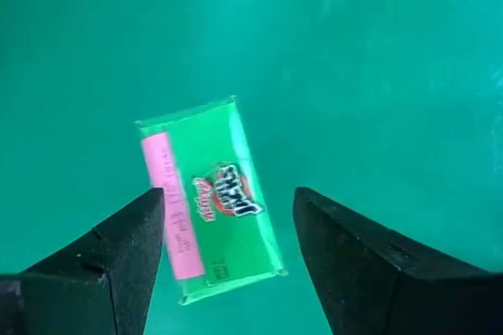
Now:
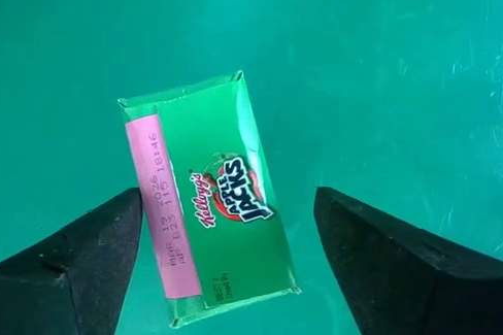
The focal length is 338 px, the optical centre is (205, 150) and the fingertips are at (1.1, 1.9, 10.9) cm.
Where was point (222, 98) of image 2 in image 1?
[218, 118]
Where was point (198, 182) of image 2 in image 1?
[199, 185]
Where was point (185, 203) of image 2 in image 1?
[190, 202]
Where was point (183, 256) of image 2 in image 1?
[189, 244]
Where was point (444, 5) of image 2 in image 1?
[423, 29]
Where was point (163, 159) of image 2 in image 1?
[172, 167]
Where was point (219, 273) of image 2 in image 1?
[218, 258]
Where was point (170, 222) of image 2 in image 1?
[178, 217]
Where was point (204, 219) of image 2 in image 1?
[205, 214]
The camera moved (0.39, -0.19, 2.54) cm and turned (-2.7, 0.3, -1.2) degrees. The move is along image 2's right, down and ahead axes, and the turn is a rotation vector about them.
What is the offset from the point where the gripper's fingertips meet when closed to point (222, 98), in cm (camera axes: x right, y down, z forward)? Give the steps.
In image 1: (218, 118)
Lens distortion: small
Without the rotation = (218, 118) rotated by (2.7, -0.3, 1.2) degrees = (217, 102)
Parallax in x = 217 − 222 = -5 px, too small to triangulate
Depth ≈ 9.9 cm
Right of the camera = (x − centre x) × depth / focal length = (222 − 205) × 9.9 / 338 = 0.5 cm
Down from the camera = (y − centre y) × depth / focal length = (98 − 150) × 9.9 / 338 = -1.5 cm
Offset = (right, down, depth) − fingertips = (0.5, -1.5, 9.9) − (1.1, 1.9, 10.9) = (-0.6, -3.4, -1.0) cm
Between the fingers? no
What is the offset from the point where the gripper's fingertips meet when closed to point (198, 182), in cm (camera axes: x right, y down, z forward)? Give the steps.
In image 1: (199, 185)
Lens distortion: small
Without the rotation = (199, 185) rotated by (2.7, -0.3, 1.2) degrees = (197, 169)
Parallax in y = 169 − 182 = -13 px
Pixels from centre = 169 − 150 = 19 px
Depth = (focal length × move down − pixels from centre × move ahead) / parallax = (338 × (-0.19) − 19 × 2.54) / (-13) = (-64.22 − 48.26) / (-13) = -112.48 / (-13) = 8.7 cm
Right of the camera = (x − centre x) × depth / focal length = (198 − 205) × 8.7 / 338 = -0.2 cm
Down from the camera = (y − centre y) × depth / focal length = (182 − 150) × 8.7 / 338 = 0.8 cm
Offset = (right, down, depth) − fingertips = (-0.2, 0.8, 8.7) − (1.1, 1.9, 10.9) = (-1.3, -1.1, -2.2) cm
Between the fingers? maybe
